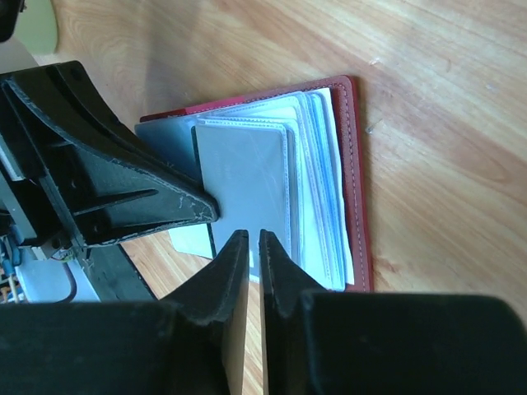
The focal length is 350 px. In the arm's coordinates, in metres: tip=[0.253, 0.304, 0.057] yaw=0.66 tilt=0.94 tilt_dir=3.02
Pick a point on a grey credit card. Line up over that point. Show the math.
Grey credit card: at (243, 156)
Going straight down, the gripper lands at: (291, 218)
Error right in the image ≈ -0.024 m
Error up in the image ≈ 0.029 m
Image right, in the arm's axes = (cos(yaw), sin(yaw)) = (cos(0.66), sin(0.66)) = (0.790, 0.613)
Image up, in the arm's axes = (-sin(yaw), cos(yaw)) = (-0.613, 0.790)
Move = error right · image right + error up · image up = -0.024 · (0.790, 0.613) + 0.029 · (-0.613, 0.790) = (-0.037, 0.008) m
New position = tip + move = (0.253, 0.304) + (-0.037, 0.008) = (0.216, 0.312) m
Length of the move = √((-0.037)² + 0.008²) = 0.038 m
Lined up before the move (within 0.02 m)? 0.038 ≥ 0.02, so no
